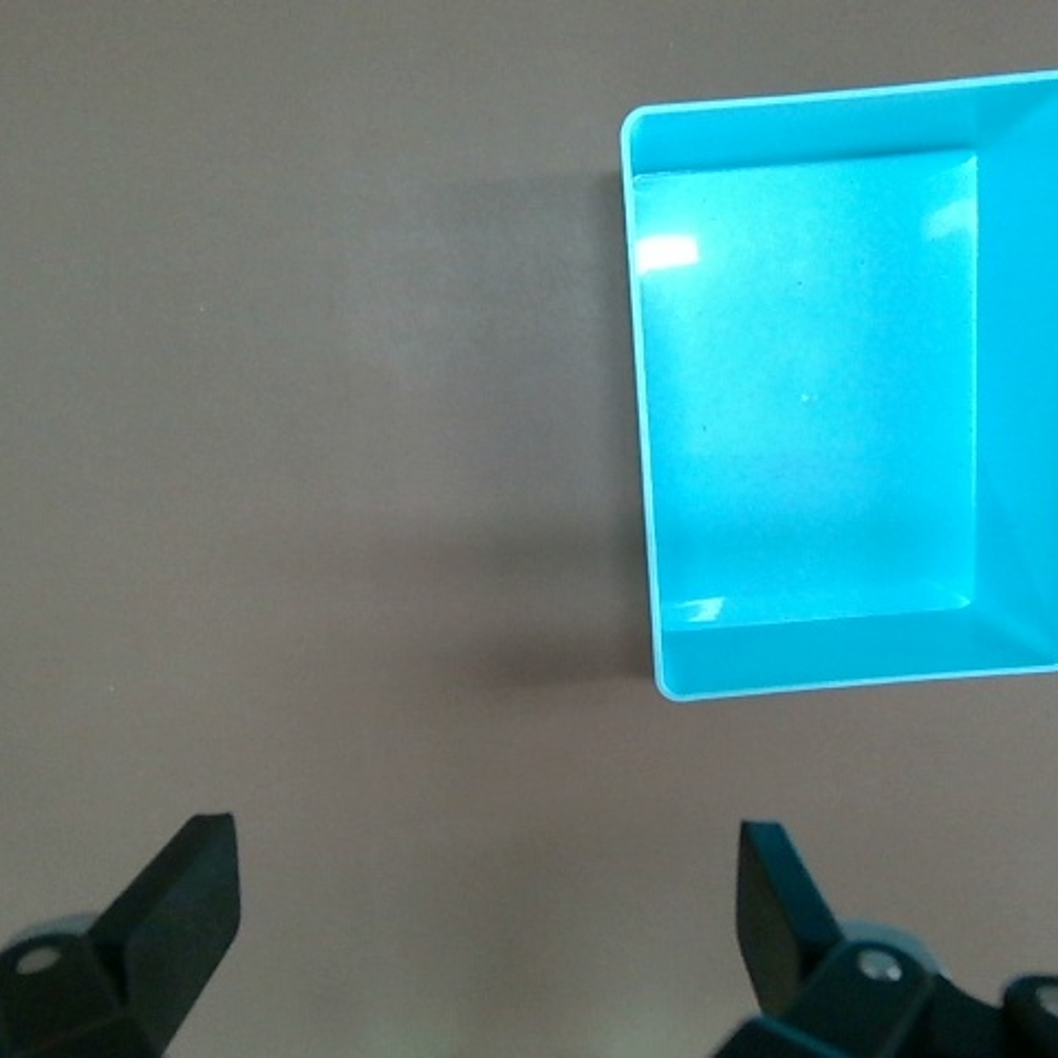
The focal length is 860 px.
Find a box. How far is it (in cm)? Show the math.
Location: (1032, 375)
Edge pixels: (854, 93), (893, 682)
Span in pixels = √((893 - 854)² + (682 - 93)²) = 590 px
Actual span ≈ 31.8 cm
Depth = focal length × actual span / span in pixels = 860 × 31.8 / 590 = 46.4 cm
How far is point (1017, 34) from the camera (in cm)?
51.3
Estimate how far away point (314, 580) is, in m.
0.574
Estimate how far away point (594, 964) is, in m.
0.622
